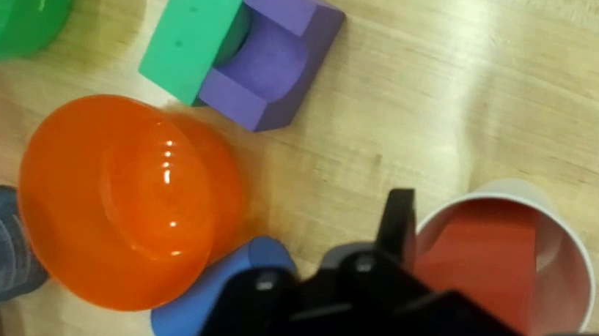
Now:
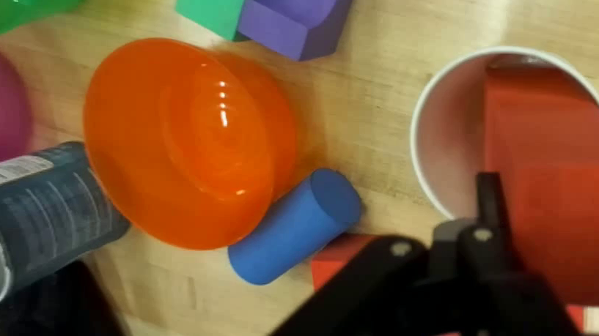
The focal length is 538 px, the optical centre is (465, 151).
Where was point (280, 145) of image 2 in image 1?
[223, 210]
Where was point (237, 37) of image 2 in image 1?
[196, 103]
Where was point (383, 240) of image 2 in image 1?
on the gripper
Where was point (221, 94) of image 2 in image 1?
[168, 154]
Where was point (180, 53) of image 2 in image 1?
[136, 111]
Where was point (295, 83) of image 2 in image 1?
[247, 150]
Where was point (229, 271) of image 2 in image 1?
[149, 335]
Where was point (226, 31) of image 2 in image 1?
[185, 95]
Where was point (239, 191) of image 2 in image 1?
[174, 252]
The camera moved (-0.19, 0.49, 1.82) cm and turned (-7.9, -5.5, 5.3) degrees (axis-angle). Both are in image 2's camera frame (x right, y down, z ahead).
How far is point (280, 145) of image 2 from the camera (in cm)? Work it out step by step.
Match in image 1: (223, 210)
Lens distortion: small
With the camera's turn undone = (223, 210) rotated by (7.9, 5.5, -5.3) degrees = (287, 154)
Parallax in y = 154 − 145 = 9 px, too small to triangulate
Depth by eye ≈ 29.6 cm
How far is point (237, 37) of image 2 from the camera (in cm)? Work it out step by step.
Match in image 1: (196, 103)
Lens distortion: small
With the camera's turn undone = (196, 103) rotated by (7.9, 5.5, -5.3) degrees = (247, 53)
Parallax in y = 53 − 37 = 16 px
Pixels from centre = 53 − 151 = -98 px
Depth = (focal length × move down − pixels from centre × move ahead) ÷ parallax = (538 × 0.49 − (-98) × 1.82) ÷ 16 = (263.62 − (-178.36)) ÷ 16 = 441.98 ÷ 16 = 27.6 cm
